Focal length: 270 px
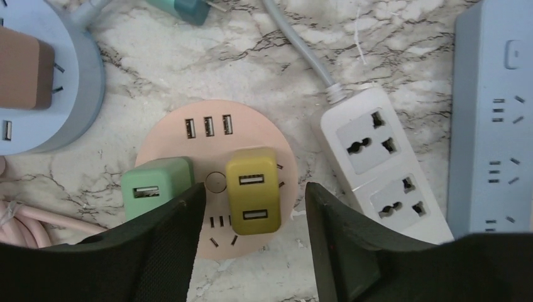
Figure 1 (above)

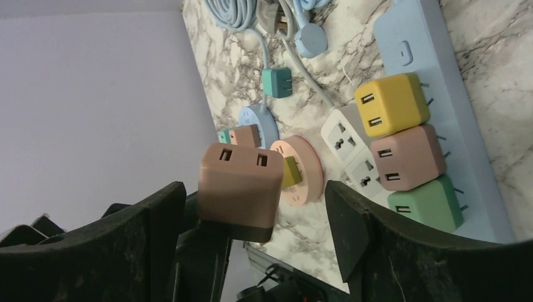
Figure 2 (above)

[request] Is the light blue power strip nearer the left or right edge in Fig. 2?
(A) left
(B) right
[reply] B
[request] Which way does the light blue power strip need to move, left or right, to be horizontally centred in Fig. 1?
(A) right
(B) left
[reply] B
